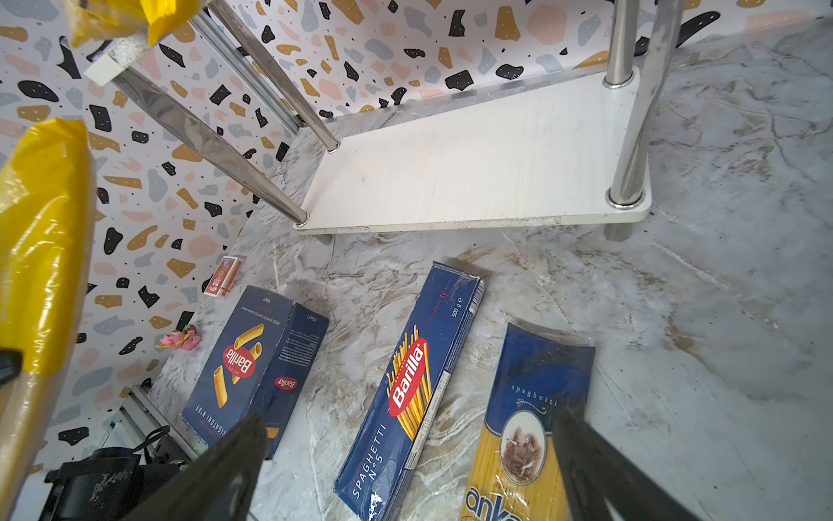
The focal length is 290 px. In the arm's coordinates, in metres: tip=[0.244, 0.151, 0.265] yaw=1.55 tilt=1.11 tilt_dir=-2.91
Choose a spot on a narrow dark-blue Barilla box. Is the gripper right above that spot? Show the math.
Narrow dark-blue Barilla box: pixel (377, 471)
Spot straight below the gripper: (520, 454)
Error right in the picture ≈ -0.141 m
Error up in the picture ≈ -0.014 m
Picture right, in the arm's axes = (cos(yaw), sin(yaw)) = (cos(1.55), sin(1.55)) = (0.021, 1.000)
Picture up, in the arm's axes = (-sin(yaw), cos(yaw)) = (-1.000, 0.021)
Move = error right × picture right + error up × picture up = -0.141 × (0.021, 1.000) + (-0.014) × (-1.000, 0.021) = (0.011, -0.141) m
New position = tip + move = (0.244, 0.151) + (0.011, -0.141) = (0.255, 0.010) m
Distance to move = √(0.011² + (-0.141)²) = 0.141 m
Lined up (within 0.02 m)? 0.141 ≥ 0.02, so no
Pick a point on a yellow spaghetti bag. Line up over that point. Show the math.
Yellow spaghetti bag: pixel (542, 378)
Spot straight below the gripper: (520, 454)
Error right in the picture ≈ 0.031 m
Error up in the picture ≈ 0.057 m
Picture right, in the arm's axes = (cos(yaw), sin(yaw)) = (cos(1.55), sin(1.55)) = (0.021, 1.000)
Picture up, in the arm's axes = (-sin(yaw), cos(yaw)) = (-1.000, 0.021)
Move = error right × picture right + error up × picture up = 0.031 × (0.021, 1.000) + 0.057 × (-1.000, 0.021) = (-0.056, 0.032) m
New position = tip + move = (0.244, 0.151) + (-0.056, 0.032) = (0.188, 0.183) m
Distance to move = √((-0.056)² + 0.032²) = 0.064 m
Lined up before the move (within 0.02 m)? 0.064 ≥ 0.02, so no
